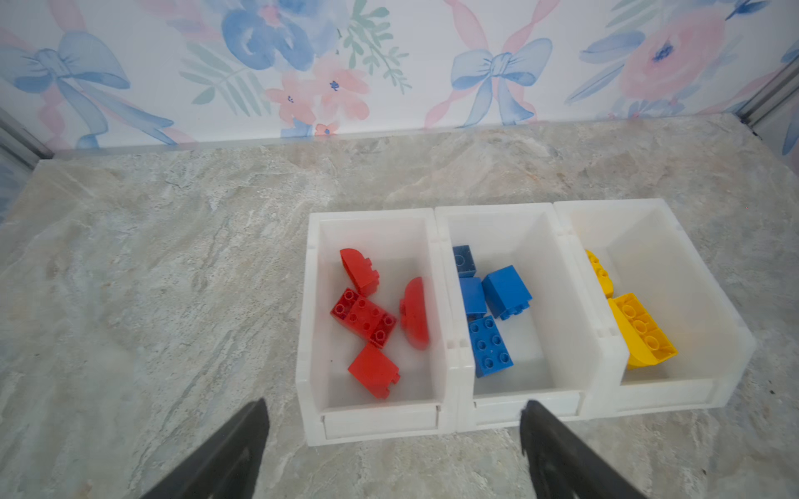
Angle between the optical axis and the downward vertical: 31°
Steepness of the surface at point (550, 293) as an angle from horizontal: 87°
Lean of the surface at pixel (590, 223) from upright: 1°
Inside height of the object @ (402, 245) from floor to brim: 3.1 in
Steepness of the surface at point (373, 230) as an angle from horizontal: 89°
